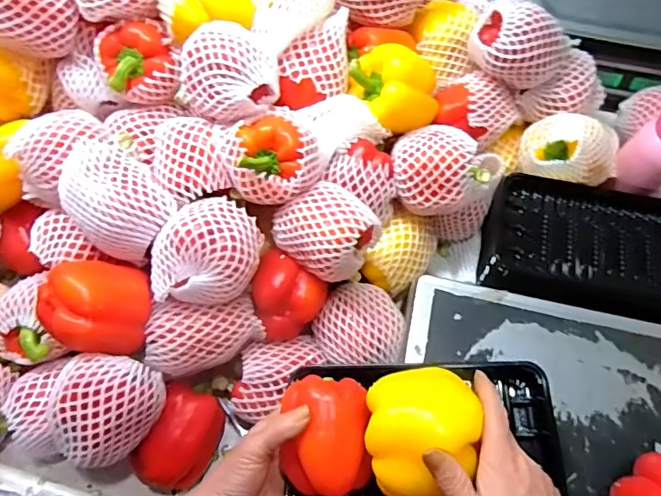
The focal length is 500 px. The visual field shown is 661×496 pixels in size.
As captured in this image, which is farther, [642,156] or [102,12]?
[642,156]

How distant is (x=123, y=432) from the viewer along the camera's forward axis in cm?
46.2

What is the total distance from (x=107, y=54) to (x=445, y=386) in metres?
0.487

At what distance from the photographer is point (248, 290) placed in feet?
1.766

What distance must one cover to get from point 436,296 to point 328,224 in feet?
0.490

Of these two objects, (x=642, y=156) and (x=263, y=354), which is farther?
(x=642, y=156)

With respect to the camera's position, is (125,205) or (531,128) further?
(531,128)

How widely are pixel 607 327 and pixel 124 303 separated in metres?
0.485

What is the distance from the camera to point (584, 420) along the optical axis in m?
0.487

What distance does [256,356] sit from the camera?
1.708 ft

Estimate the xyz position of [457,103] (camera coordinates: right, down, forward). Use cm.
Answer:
(15.2, -17.3, 60.0)

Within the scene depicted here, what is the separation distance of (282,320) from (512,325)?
0.241 m

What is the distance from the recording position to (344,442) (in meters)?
0.415

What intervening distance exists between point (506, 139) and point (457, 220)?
12.9 cm

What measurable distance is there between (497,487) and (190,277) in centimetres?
30.9

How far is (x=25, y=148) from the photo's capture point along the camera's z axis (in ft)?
1.618

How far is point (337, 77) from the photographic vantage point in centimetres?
56.2

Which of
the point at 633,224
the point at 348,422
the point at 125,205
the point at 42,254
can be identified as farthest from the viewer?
the point at 633,224

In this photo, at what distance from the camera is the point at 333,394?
424 millimetres

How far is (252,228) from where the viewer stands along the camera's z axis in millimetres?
500

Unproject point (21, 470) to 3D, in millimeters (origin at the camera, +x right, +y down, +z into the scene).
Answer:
(-352, 253, 571)

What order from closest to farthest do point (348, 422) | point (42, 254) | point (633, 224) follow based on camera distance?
point (348, 422)
point (42, 254)
point (633, 224)

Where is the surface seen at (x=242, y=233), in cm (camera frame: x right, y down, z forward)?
(-8.5, -1.4, 48.4)
